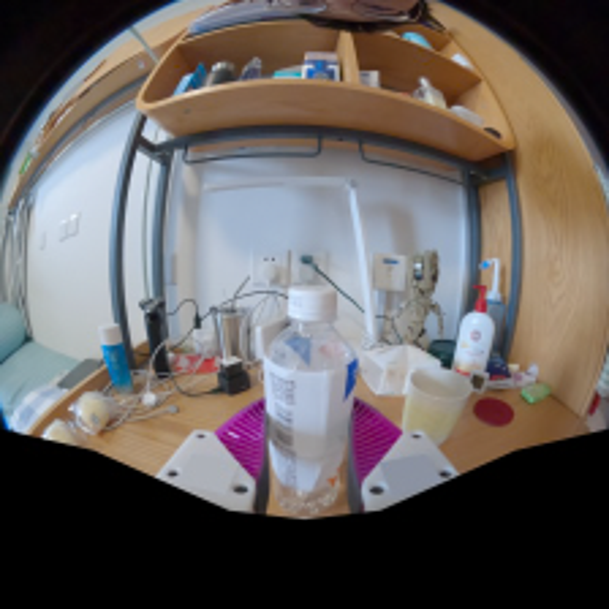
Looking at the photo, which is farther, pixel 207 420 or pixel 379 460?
pixel 207 420

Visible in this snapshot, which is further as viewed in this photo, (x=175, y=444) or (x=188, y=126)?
(x=188, y=126)

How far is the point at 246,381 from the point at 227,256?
11.94 inches

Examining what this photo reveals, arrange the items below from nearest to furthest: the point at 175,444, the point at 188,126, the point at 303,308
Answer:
the point at 303,308 < the point at 175,444 < the point at 188,126

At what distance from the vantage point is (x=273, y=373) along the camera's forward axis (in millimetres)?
104

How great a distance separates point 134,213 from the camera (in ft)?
1.59

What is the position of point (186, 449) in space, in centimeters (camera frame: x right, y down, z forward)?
(-5.0, 6.1, 7.4)

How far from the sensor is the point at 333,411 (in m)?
0.10

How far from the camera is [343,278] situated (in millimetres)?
561

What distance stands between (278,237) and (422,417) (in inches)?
18.30

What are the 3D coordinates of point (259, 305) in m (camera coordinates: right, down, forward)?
(-0.109, 0.006, 0.553)

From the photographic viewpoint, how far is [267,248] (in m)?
0.54

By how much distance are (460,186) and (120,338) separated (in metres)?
0.89

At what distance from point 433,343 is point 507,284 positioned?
0.26 meters

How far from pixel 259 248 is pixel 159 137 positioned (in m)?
0.46

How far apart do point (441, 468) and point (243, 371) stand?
0.37m

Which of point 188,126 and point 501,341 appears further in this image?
point 501,341

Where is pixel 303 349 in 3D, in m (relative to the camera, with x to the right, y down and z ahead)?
(-0.001, 0.020, 0.103)

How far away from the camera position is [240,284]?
0.55 meters

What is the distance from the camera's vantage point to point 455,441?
0.750 feet

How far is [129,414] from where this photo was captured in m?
0.26

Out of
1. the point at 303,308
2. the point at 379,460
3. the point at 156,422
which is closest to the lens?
the point at 379,460

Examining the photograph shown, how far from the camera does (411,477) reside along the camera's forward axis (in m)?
0.06
